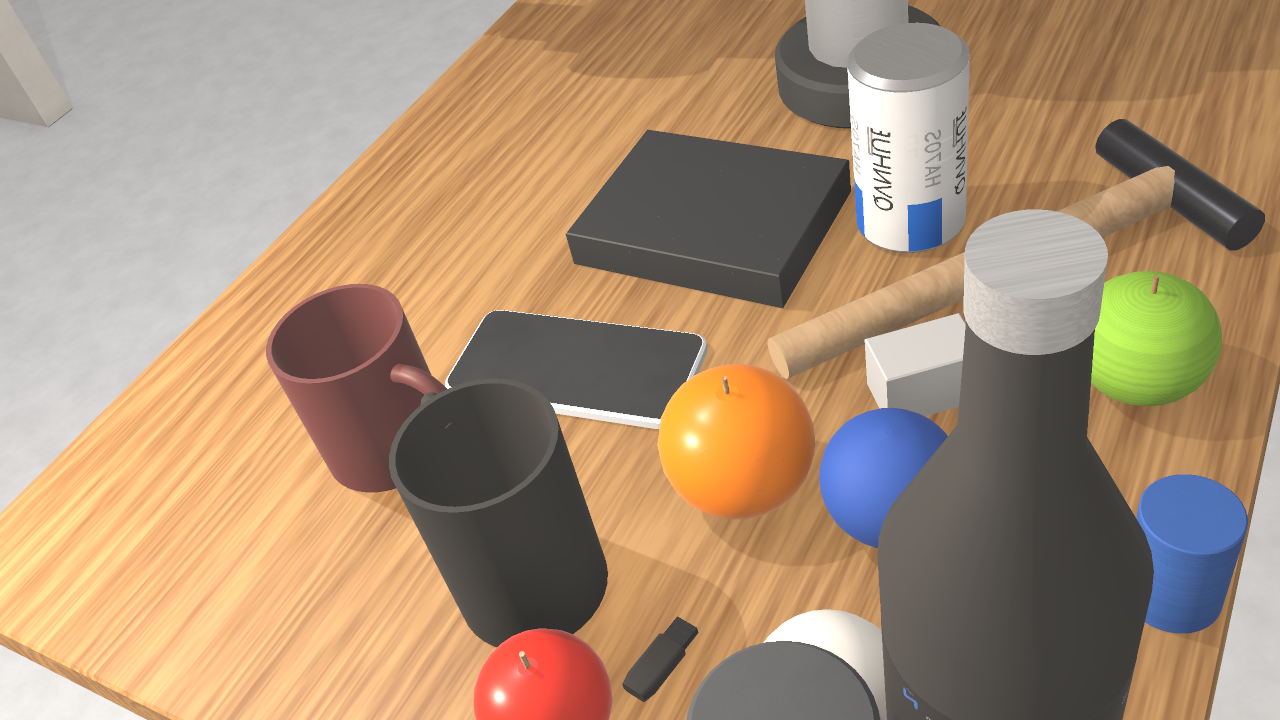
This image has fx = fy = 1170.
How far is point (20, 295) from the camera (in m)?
2.39
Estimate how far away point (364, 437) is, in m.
0.62
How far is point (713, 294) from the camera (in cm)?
71.7
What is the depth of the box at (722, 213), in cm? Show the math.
Physical size ≈ 15.0 cm
Edge pixels: (601, 188), (824, 235)
Apparent size = √((824 - 601)² + (235 - 188)²) = 228 px
Depth = focal length · physical size / apparent size = 1170 · 15.0 / 228 = 77.0 cm
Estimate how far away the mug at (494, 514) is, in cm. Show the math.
Physical size ≈ 7.3 cm
Edge pixels: (423, 539), (580, 486)
Apparent size = √((580 - 423)² + (539 - 486)²) = 166 px
Depth = focal length · physical size / apparent size = 1170 · 7.3 / 166 = 51.5 cm
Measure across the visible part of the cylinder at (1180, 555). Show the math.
Physical size ≈ 7.0 cm
Edge pixels: (1158, 628), (1205, 477)
Apparent size = √((1205 - 1158)² + (628 - 477)²) = 158 px
